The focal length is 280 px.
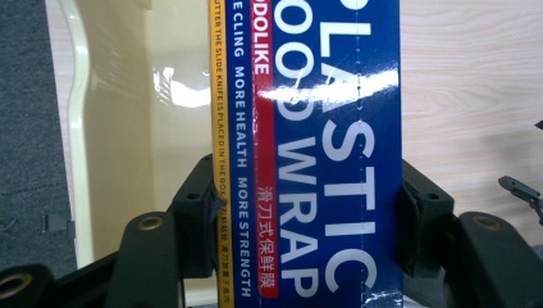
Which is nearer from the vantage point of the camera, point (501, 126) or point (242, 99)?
point (242, 99)

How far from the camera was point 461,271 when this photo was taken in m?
0.065

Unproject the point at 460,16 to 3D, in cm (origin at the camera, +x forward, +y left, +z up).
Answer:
(40.4, -27.7, 20.2)

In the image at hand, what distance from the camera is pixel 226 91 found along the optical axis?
7.7 centimetres

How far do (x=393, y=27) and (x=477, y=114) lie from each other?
0.445m

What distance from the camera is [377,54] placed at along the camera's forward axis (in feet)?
0.262

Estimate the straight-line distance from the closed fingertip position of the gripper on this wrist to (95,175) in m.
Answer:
0.156

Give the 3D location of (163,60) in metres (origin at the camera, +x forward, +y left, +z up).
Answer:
(0.334, 0.131, 0.112)

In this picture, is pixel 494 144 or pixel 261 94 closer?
pixel 261 94

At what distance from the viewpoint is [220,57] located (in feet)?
0.251

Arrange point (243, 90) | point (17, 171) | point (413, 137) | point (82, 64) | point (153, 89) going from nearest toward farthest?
1. point (243, 90)
2. point (82, 64)
3. point (153, 89)
4. point (413, 137)
5. point (17, 171)

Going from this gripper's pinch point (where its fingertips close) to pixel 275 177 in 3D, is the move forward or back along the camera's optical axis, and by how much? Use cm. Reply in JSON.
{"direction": "back", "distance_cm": 3.5}

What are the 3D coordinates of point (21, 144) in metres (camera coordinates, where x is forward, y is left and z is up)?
(0.962, 0.874, 0.034)

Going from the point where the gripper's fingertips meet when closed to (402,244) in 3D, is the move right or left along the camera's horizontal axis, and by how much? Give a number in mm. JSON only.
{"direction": "right", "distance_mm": 29}

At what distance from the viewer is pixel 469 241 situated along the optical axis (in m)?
0.062

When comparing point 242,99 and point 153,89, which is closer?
point 242,99

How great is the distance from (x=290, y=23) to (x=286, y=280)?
72 mm

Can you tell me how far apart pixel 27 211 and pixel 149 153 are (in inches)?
39.21

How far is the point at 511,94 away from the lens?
0.433 metres

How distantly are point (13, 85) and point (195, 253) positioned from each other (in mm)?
1260

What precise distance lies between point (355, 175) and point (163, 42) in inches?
12.89

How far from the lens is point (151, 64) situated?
33.1cm

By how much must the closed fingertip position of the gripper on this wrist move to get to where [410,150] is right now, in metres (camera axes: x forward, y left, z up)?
(0.293, -0.194, 0.013)

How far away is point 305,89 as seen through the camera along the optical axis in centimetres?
7.8

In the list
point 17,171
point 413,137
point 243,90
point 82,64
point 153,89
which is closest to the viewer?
point 243,90

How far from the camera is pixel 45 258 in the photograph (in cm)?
100.5

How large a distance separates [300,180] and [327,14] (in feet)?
0.155
